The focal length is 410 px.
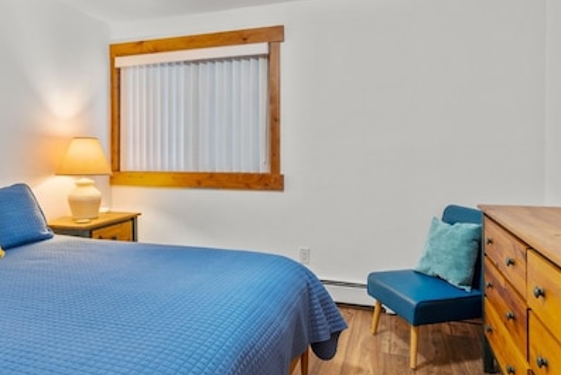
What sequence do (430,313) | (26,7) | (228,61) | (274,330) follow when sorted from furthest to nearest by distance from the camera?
1. (228,61)
2. (26,7)
3. (430,313)
4. (274,330)

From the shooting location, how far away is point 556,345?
54.1 inches

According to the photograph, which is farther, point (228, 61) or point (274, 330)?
point (228, 61)

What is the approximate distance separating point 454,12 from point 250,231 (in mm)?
2234

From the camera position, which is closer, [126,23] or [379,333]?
[379,333]

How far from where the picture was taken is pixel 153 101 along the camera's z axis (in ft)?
12.0

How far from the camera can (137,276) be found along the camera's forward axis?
1774 mm

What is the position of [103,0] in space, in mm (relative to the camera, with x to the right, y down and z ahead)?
(-1409, -1485, 3103)

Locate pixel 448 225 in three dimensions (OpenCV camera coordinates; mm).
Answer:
(1039, 231, 2694)

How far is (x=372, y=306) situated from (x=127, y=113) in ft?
8.85

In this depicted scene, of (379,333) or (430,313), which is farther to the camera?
(379,333)

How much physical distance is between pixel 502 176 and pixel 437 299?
1105 millimetres

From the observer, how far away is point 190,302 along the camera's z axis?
4.85 feet

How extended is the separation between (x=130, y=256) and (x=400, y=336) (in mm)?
1796

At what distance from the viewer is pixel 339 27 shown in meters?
3.15

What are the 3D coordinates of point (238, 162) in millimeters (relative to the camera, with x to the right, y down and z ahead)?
(-371, -221, 3484)

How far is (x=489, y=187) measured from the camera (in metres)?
2.97

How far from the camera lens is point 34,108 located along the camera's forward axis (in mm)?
2924

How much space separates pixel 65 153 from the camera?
319cm

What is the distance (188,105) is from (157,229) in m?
1.16

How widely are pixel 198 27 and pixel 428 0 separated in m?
1.83

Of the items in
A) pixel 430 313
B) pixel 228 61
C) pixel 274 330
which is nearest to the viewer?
pixel 274 330

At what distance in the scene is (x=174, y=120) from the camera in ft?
11.8
